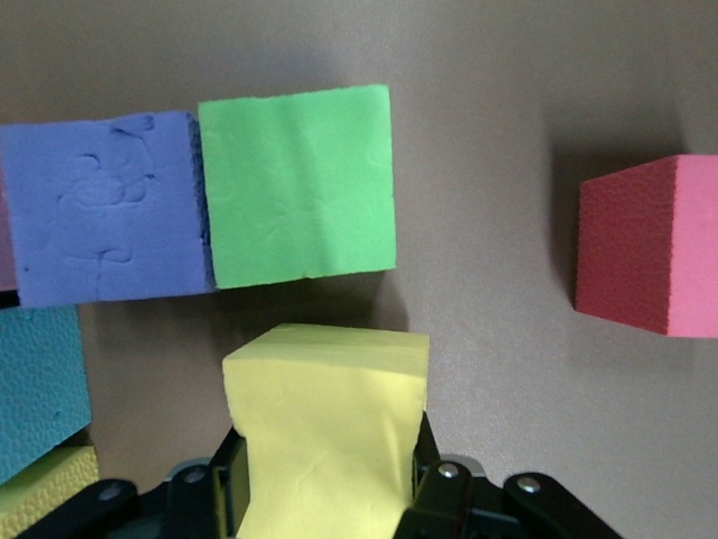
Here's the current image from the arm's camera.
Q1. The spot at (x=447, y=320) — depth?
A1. 20.2 cm.

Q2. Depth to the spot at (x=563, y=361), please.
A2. 20.4 cm.

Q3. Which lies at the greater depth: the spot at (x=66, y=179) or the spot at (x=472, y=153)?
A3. The spot at (x=472, y=153).

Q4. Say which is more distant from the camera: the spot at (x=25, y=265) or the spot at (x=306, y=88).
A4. The spot at (x=306, y=88).

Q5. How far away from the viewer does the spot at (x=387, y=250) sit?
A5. 14.1 cm.

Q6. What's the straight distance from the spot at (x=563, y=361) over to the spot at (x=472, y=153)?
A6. 10.6 cm.

